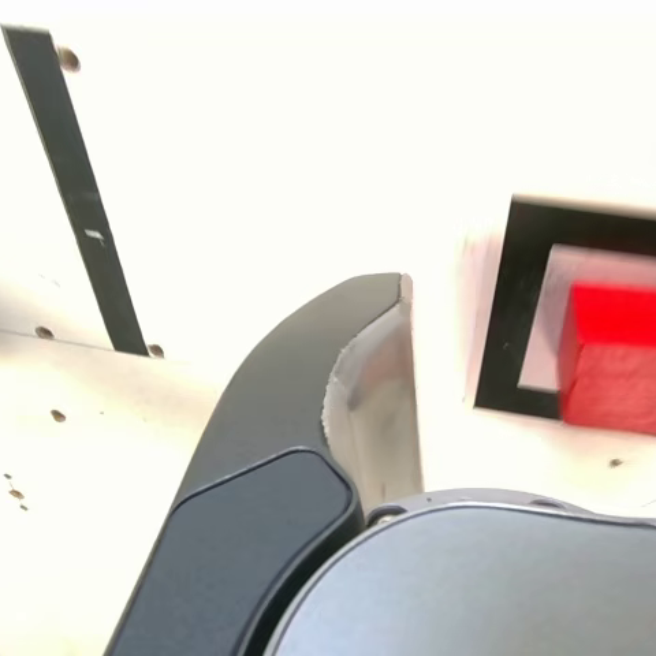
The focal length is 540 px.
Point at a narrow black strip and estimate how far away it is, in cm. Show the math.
Location: (75, 185)
Endpoints: (24, 27), (139, 355)
Apparent size = sqrt((139 - 24)^2 + (355 - 27)^2) = 348 px
Physical size ≈ 14.9 cm
Depth = focal length * physical size / apparent size = 540 * 14.9 / 348 = 23.1 cm
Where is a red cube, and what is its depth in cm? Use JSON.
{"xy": [629, 358], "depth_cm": 17.9}
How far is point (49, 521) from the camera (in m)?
0.399
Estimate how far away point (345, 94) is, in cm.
18.5
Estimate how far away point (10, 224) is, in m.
0.243
